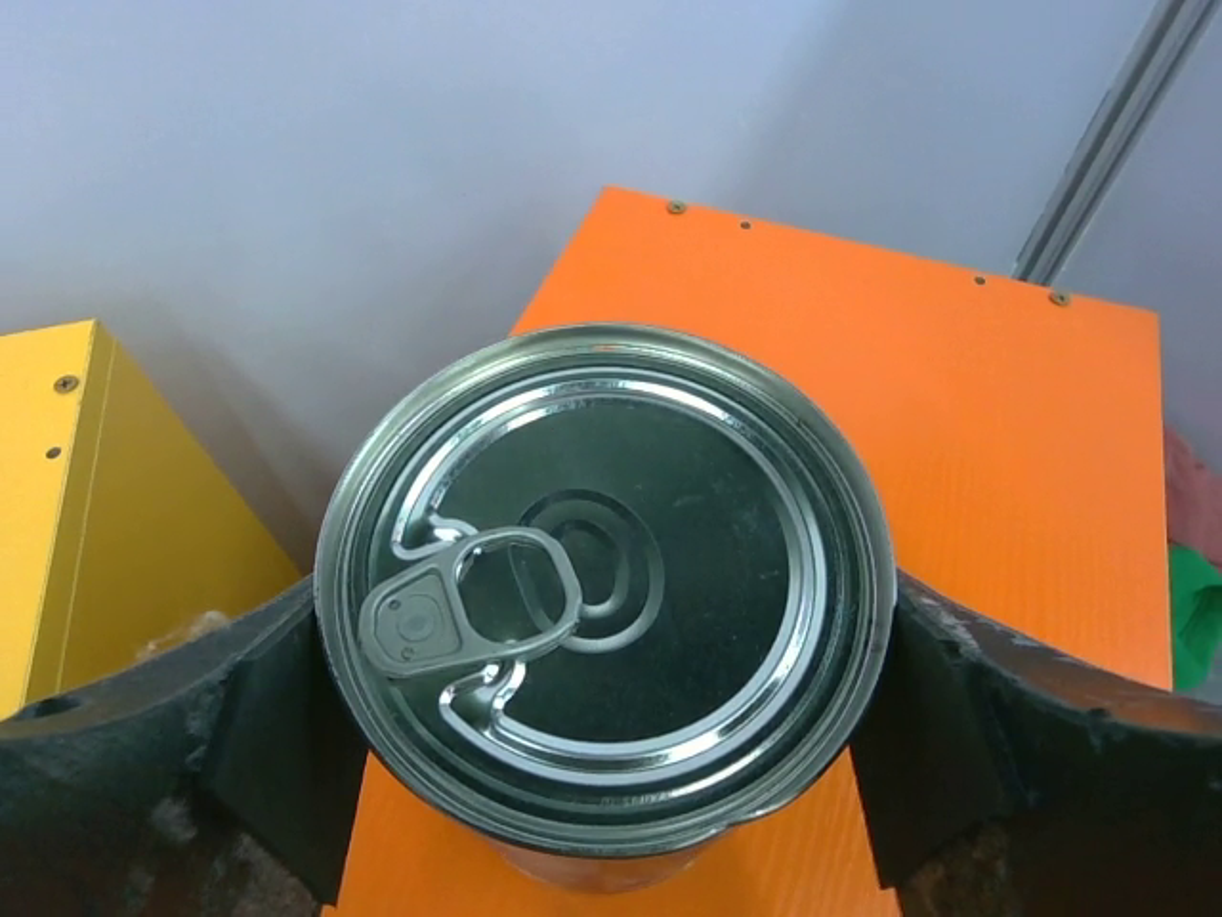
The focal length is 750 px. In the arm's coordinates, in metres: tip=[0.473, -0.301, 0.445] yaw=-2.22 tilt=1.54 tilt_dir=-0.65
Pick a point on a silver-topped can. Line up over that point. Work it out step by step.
Silver-topped can: at (602, 583)
Where the gripper would land: (610, 553)
Error right in the picture ~ 0.000 m
Error up in the picture ~ -0.025 m
Picture right, in the arm's axes = (cos(yaw), sin(yaw)) = (cos(-2.22), sin(-2.22)) = (-0.605, -0.797)
Picture up, in the arm's axes = (-sin(yaw), cos(yaw)) = (0.797, -0.605)
Move = error right * picture right + error up * picture up = 0.000 * (-0.605, -0.797) + (-0.025) * (0.797, -0.605) = (-0.020, 0.015) m
Target = tip + move = (0.473, -0.301) + (-0.020, 0.015) = (0.453, -0.286) m
Length of the move = sqrt((-0.020)**2 + 0.015**2) = 0.025 m
Lined up already (within 0.02 m)? 0.025 >= 0.02, so no
